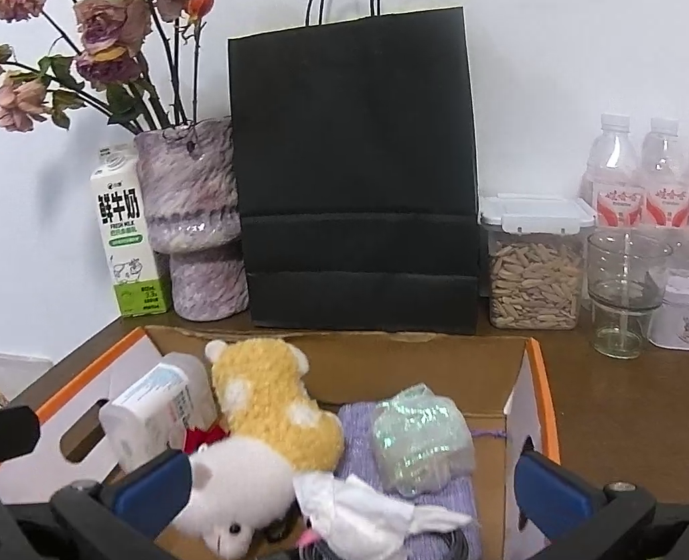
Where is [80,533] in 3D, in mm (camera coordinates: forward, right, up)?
(65, -44, -40)

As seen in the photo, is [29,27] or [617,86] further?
[29,27]

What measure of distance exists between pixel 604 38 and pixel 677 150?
5.86 inches

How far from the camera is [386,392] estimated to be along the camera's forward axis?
0.378 metres

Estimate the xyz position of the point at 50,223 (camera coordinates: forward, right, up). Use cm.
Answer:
(77.0, -51.8, 11.3)

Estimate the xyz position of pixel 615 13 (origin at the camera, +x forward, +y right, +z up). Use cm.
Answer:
(44.2, 29.7, 31.1)

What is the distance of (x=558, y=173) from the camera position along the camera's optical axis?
53.3 cm

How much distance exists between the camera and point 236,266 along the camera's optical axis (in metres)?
0.601

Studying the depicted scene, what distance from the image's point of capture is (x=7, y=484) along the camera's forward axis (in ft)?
0.802

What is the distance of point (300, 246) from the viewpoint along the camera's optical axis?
531 mm

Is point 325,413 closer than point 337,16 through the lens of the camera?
Yes

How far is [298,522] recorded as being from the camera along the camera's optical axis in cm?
27.0

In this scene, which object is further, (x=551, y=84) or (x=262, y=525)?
(x=551, y=84)

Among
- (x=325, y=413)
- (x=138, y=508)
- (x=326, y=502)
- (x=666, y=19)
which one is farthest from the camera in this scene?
(x=666, y=19)

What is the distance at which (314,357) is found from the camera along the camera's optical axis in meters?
0.383

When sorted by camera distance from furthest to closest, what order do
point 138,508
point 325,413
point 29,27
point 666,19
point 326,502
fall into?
point 29,27 → point 666,19 → point 325,413 → point 326,502 → point 138,508

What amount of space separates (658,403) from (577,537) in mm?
366

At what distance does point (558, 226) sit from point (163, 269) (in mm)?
485

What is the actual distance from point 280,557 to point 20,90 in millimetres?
532

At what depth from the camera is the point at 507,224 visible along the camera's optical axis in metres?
0.454

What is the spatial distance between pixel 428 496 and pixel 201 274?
0.402 meters

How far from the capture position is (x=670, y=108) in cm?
46.0

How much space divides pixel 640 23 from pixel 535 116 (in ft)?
0.588
